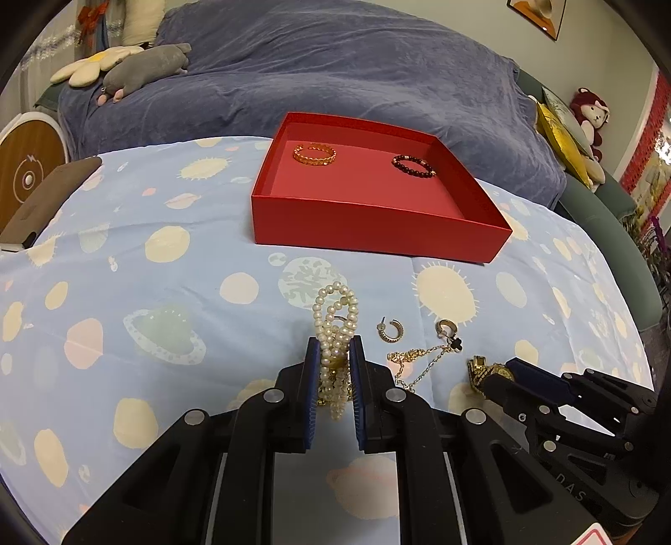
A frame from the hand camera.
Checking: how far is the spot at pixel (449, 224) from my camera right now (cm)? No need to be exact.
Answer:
Around 20 cm.
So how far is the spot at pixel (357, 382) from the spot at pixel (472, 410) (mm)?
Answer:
Around 41 mm.
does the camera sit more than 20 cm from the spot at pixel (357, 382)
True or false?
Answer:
False.
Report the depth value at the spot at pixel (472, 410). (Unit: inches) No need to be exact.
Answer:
Around 3 in.
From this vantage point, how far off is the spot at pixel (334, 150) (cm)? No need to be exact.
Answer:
Around 35 cm.
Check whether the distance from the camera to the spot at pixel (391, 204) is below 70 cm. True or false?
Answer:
True.
